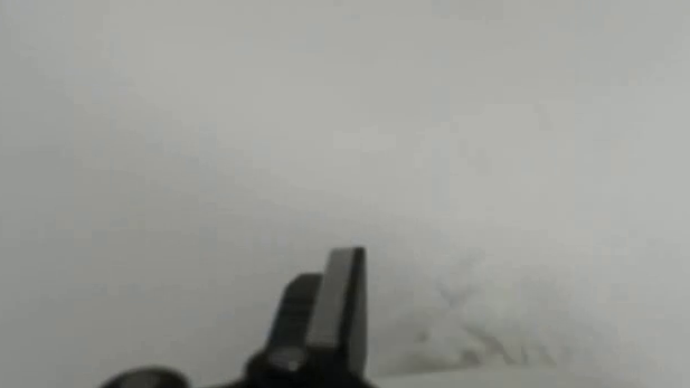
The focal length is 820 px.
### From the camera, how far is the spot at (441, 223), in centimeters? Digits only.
26.4

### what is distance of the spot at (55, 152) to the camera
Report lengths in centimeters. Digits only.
24.0

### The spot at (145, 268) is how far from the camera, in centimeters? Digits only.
24.4

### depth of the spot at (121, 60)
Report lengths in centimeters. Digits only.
24.5

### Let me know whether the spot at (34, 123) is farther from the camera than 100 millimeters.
yes

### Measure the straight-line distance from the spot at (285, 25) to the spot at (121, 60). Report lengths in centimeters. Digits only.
4.9

